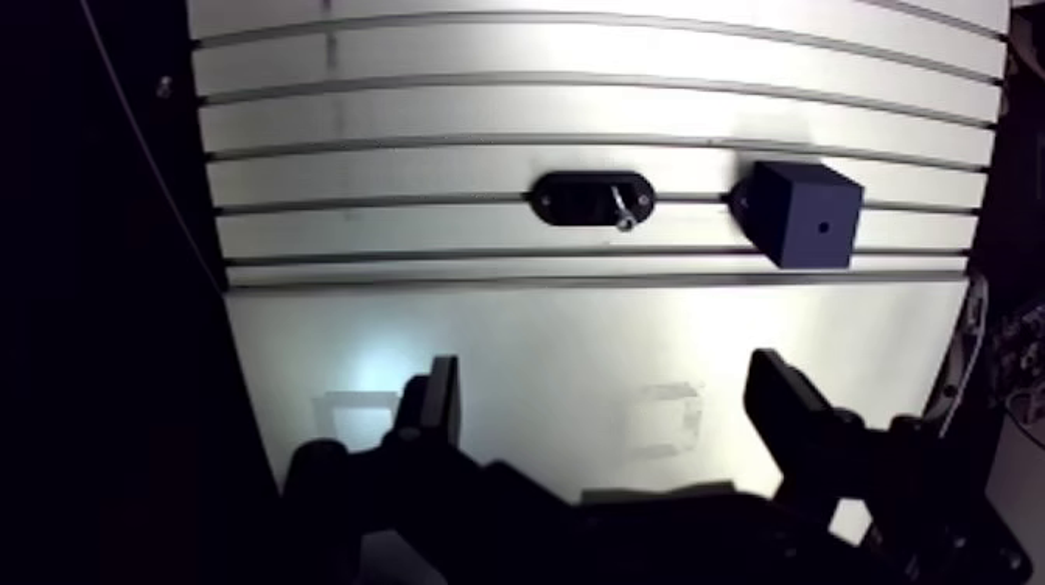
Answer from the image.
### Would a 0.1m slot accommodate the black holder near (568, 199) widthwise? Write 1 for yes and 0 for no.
1

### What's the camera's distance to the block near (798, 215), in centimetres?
Its depth is about 43cm.

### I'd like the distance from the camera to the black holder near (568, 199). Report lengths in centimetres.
It's roughly 48cm from the lens.

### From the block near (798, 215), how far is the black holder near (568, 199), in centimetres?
About 19cm apart.

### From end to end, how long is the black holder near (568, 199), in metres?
0.11m or so.

